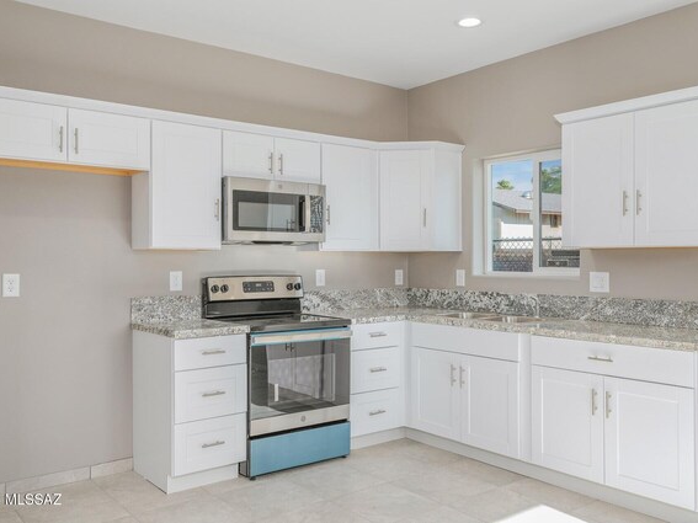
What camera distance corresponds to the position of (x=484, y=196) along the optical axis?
14.9ft

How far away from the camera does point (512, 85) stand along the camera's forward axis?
423 cm

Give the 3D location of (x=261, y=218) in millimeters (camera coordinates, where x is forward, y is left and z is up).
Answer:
(3778, 524, 259)

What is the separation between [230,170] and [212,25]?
0.84m

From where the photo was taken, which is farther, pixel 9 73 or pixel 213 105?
pixel 213 105

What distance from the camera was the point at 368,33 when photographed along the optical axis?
380 cm

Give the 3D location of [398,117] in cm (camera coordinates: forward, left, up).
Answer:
(499, -39, 114)

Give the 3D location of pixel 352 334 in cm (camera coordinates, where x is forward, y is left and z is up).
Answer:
(395, -2, -46)

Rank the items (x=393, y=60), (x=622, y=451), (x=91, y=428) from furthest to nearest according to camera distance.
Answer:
(x=393, y=60)
(x=91, y=428)
(x=622, y=451)

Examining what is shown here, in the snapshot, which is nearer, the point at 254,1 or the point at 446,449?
the point at 254,1

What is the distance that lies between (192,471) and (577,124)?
9.19 feet

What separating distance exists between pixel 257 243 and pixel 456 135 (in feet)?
5.82

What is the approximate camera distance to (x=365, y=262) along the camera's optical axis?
187 inches

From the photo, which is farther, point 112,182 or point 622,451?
point 112,182

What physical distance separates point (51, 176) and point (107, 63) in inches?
28.7

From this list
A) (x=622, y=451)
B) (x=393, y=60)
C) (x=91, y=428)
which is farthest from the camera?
(x=393, y=60)

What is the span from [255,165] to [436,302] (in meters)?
1.79

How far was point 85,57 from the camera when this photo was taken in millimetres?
3496

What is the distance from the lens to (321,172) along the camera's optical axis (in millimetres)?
4110

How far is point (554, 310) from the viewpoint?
3956mm

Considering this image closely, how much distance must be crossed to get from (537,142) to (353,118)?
1.37 meters

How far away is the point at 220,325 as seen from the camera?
11.4ft

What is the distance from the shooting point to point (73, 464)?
3470 mm
